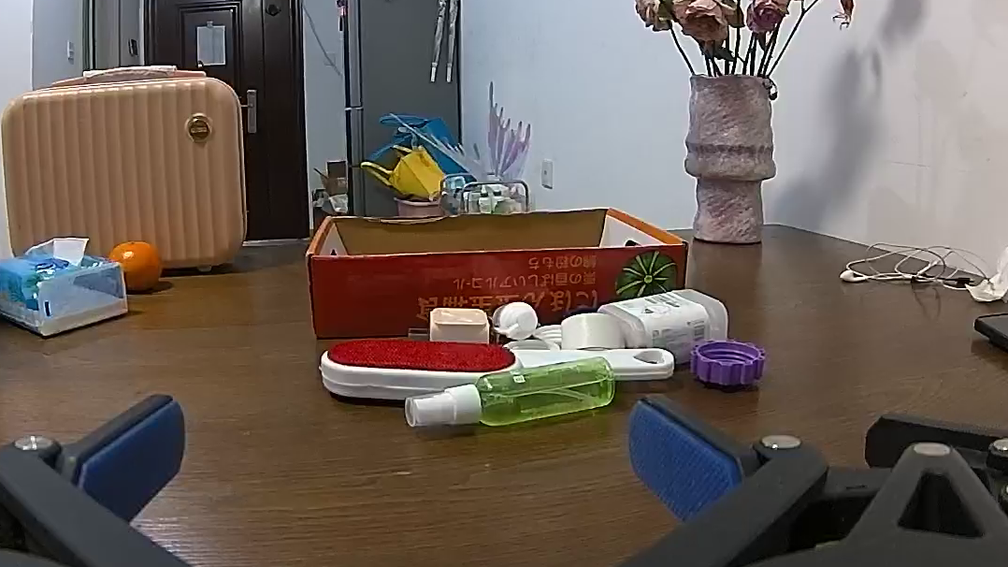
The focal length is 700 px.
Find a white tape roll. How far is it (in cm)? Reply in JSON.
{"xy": [586, 332], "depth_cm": 46.9}
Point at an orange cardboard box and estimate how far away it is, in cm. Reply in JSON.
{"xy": [378, 277], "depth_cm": 56.3}
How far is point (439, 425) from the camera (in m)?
0.39
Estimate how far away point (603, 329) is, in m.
0.47
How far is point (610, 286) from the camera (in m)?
0.58
